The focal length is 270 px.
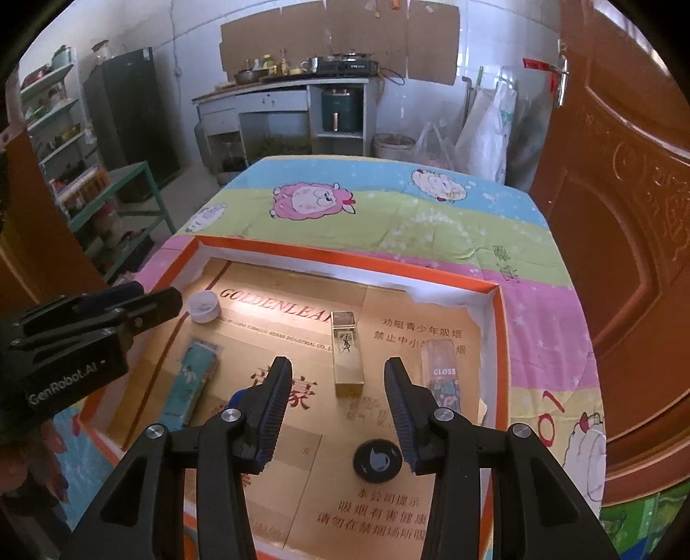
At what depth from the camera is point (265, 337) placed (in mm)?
202

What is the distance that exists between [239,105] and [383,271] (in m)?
1.712

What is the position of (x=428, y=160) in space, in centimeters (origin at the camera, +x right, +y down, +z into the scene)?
(38.4, -59.0, 101.3)

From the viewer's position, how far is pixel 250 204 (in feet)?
1.150

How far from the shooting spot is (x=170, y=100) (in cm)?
163.4

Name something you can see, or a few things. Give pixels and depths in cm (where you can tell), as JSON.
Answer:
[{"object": "black round lid", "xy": [377, 460], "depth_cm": 13.2}, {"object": "gold box", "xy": [346, 353], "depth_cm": 17.1}, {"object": "clear gloss tube", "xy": [442, 373]}, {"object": "orange-rimmed tray", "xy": [500, 328], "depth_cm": 17.2}]

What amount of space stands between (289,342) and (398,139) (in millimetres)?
1794

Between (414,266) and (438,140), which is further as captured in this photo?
(438,140)

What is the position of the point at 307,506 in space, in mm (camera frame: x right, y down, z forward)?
(-20, 131, 125)

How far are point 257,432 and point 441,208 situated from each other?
34.1 centimetres

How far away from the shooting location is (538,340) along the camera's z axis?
19.4 centimetres

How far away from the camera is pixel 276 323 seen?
211 millimetres

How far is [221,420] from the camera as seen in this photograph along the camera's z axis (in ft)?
0.236

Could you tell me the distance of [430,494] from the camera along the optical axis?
4.94 inches

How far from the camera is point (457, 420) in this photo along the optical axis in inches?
2.84

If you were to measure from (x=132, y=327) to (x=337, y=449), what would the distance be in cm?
13.8

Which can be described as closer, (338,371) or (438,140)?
(338,371)

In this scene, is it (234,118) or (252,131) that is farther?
(252,131)
